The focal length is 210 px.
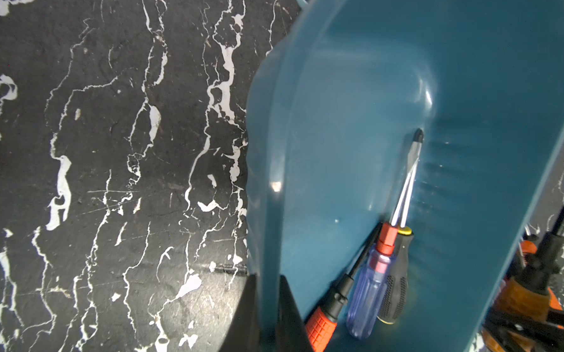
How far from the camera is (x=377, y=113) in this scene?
0.524ft

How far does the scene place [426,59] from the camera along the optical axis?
0.153 meters

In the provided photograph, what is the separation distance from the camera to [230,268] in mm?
182

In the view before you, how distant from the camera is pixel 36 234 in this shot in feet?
0.481

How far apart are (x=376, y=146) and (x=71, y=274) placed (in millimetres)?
249

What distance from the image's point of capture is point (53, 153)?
14.7 centimetres

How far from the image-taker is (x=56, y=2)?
0.144 m

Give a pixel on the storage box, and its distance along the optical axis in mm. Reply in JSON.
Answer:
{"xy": [365, 112], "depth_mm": 157}

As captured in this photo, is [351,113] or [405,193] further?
[405,193]

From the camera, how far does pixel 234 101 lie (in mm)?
178

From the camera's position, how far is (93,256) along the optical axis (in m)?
0.156

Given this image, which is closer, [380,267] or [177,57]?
[177,57]

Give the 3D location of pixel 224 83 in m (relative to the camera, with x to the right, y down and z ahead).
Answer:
(-0.049, -0.074, 0.175)

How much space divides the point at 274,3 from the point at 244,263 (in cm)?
21.7

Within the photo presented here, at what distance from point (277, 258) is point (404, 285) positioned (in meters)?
0.175

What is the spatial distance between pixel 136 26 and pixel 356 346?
30.6 cm

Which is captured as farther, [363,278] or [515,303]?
[515,303]

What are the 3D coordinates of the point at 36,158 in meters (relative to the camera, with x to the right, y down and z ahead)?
(-0.180, -0.012, 0.145)
